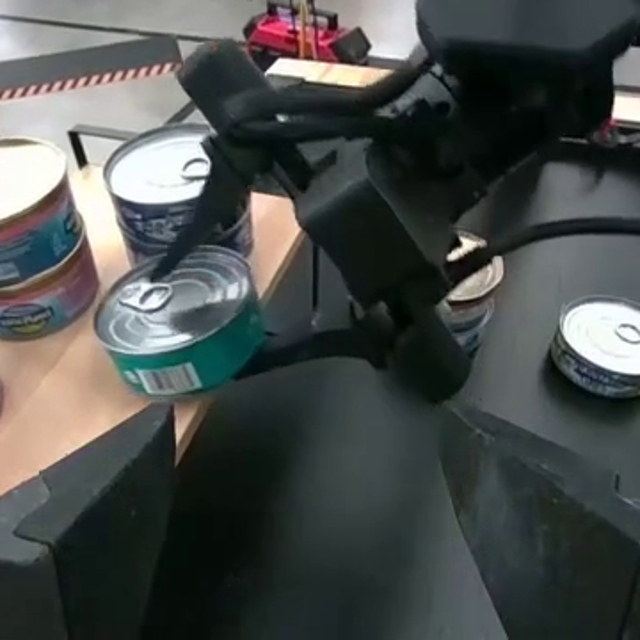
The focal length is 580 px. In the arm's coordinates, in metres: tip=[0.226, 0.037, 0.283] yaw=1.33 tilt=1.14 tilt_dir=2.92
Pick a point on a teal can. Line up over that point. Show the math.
Teal can: at (178, 320)
Going straight down, the gripper lands: below the image
Offset right in the image ≈ -0.053 m
Offset up in the image ≈ 0.141 m
Image right, in the arm's axes = (cos(yaw), sin(yaw)) = (cos(1.33), sin(1.33)) = (0.238, 0.971)
Image up, in the arm's axes = (-sin(yaw), cos(yaw)) = (-0.971, 0.238)
Move = offset right * image right + offset up * image up = -0.053 * (0.238, 0.971) + 0.141 * (-0.971, 0.238) = (-0.150, -0.018) m
Target = tip + move = (0.226, 0.037) + (-0.150, -0.018) = (0.076, 0.019) m
Distance to move = sqrt((-0.150)^2 + (-0.018)^2) = 0.151 m
Lined up before the move (within 0.02 m)? 0.151 >= 0.02, so no
